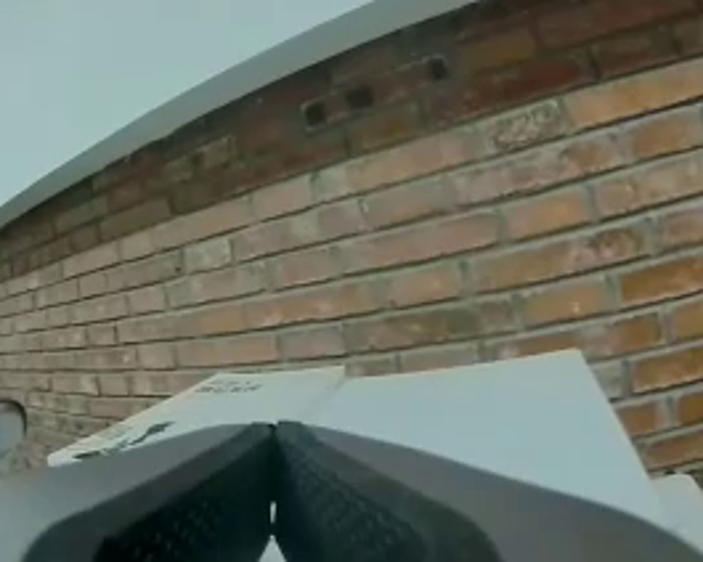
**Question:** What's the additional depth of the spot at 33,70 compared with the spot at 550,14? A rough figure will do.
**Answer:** 5 inches

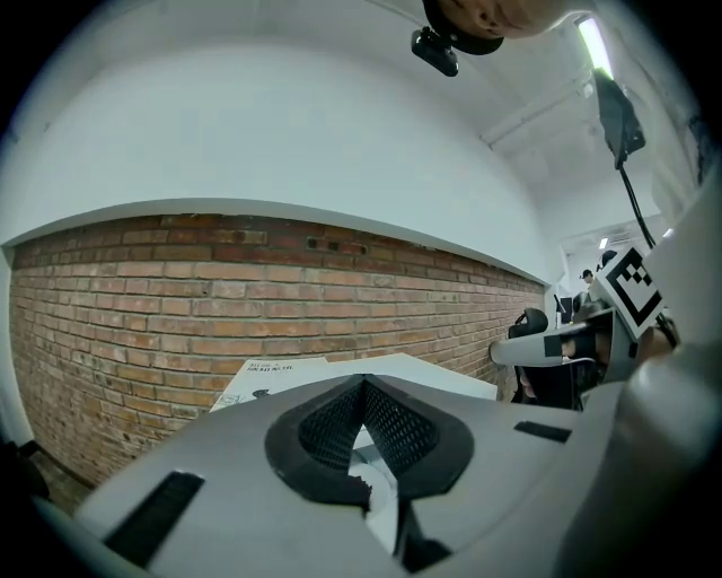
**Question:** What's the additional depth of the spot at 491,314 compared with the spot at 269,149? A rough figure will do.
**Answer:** 24 inches

